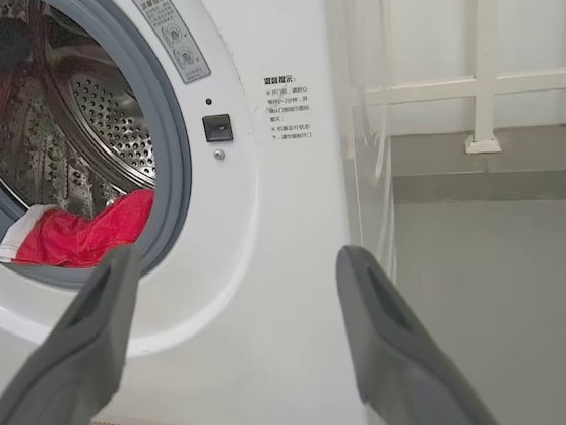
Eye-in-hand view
(1) How far is it from point column 515, row 141 over to point column 301, row 221, in mm?
Solution: 785 mm
(2) distance from camera to point column 453, row 190, in mm?
Solution: 991 mm
(3) Give the depth of point column 301, row 221 relative to the camera. (Unit: mm)
Solution: 367 mm
(4) Depth reading at point column 515, row 141, in mm?
Solution: 1007 mm
(5) which of point column 212, row 228 and point column 555, row 64 does the camera see from farther away
Solution: point column 555, row 64
(6) Ranking point column 429, row 274 and point column 342, row 141 by distance from the camera, which comes out farther?
Solution: point column 429, row 274
